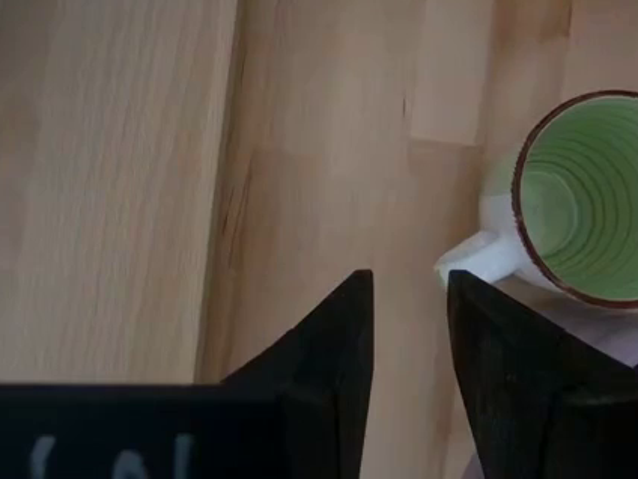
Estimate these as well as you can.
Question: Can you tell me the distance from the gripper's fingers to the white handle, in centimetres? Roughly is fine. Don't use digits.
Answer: eleven centimetres

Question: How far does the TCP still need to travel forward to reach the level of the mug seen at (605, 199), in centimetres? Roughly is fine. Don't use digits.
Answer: fifteen centimetres

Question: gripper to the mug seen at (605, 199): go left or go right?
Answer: right

